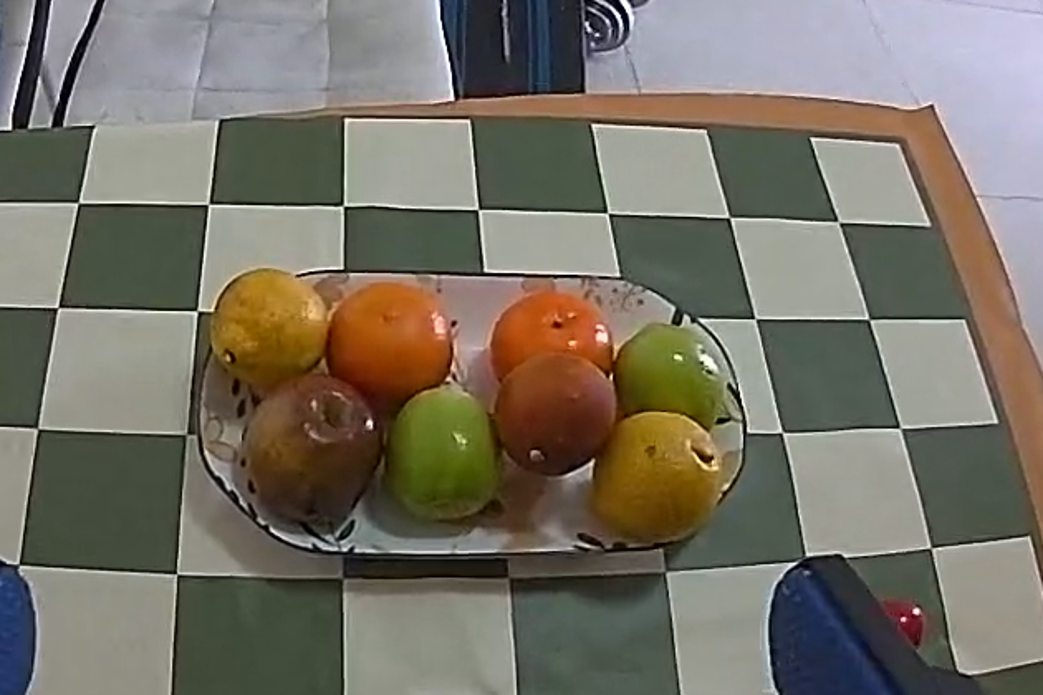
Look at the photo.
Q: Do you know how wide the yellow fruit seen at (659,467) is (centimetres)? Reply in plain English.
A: The yellow fruit seen at (659,467) is approximately 6.0 centimetres in width.
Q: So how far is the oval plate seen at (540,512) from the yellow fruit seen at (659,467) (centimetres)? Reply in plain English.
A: The estimated distance from the yellow fruit seen at (659,467) to the oval plate seen at (540,512) is 7.6 centimetres.
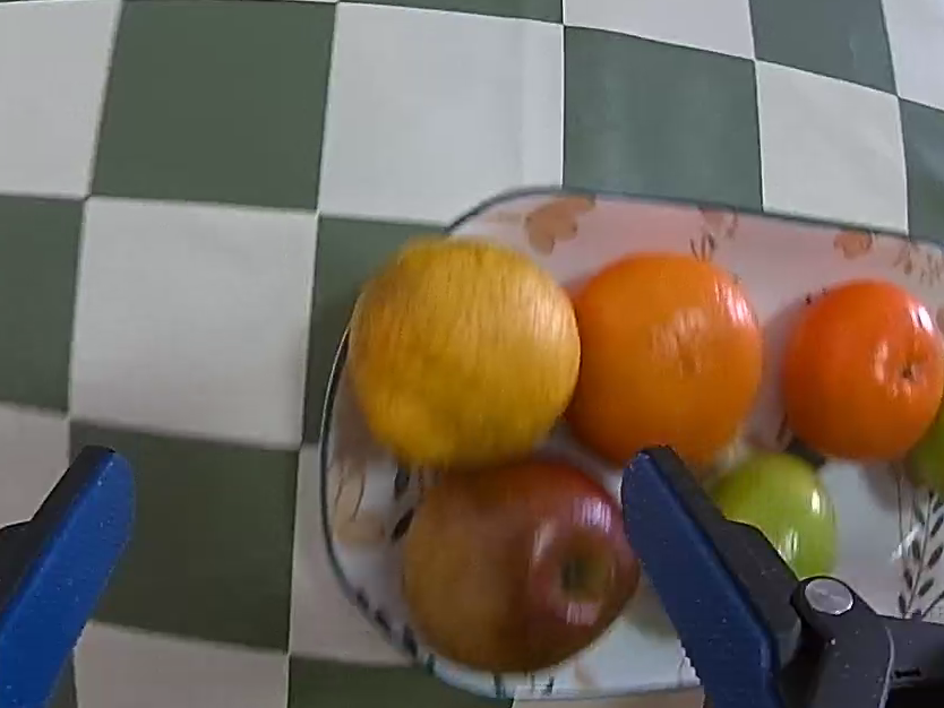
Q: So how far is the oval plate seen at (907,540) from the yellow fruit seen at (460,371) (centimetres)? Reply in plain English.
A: The estimated distance from the yellow fruit seen at (460,371) to the oval plate seen at (907,540) is 22.6 centimetres.
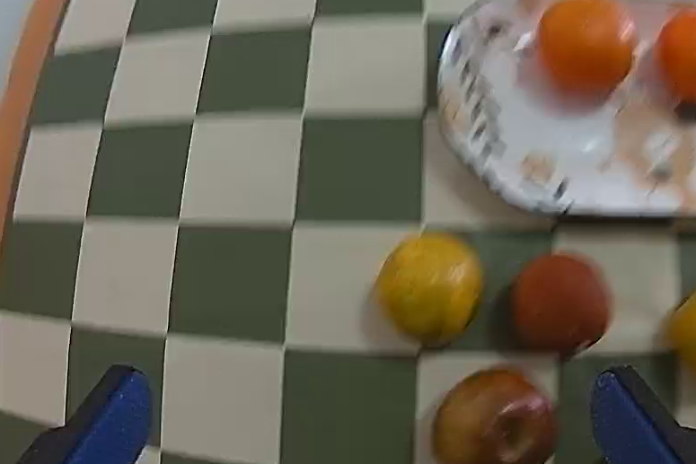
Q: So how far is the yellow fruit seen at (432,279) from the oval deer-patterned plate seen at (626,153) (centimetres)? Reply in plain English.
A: The estimated distance from the oval deer-patterned plate seen at (626,153) to the yellow fruit seen at (432,279) is 15.6 centimetres.
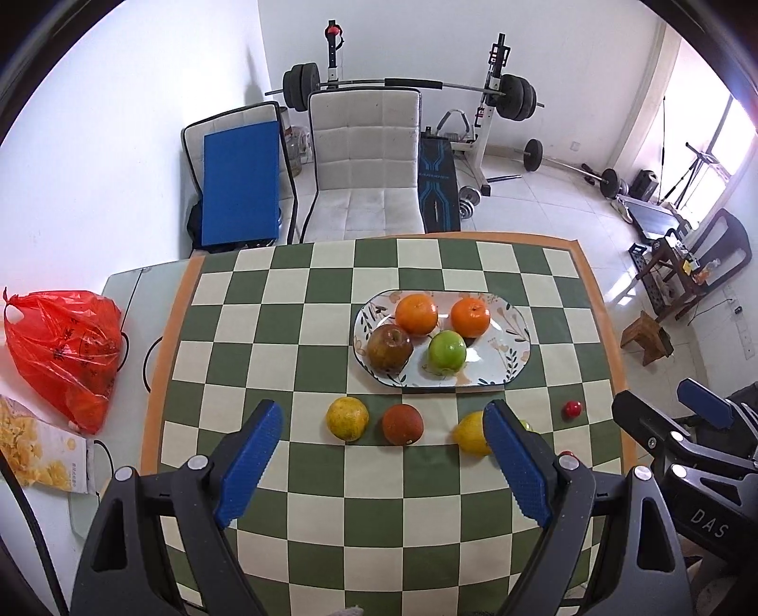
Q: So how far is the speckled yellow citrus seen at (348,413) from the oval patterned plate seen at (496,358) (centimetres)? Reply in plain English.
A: The estimated distance from the oval patterned plate seen at (496,358) to the speckled yellow citrus seen at (348,413) is 24.2 centimetres.
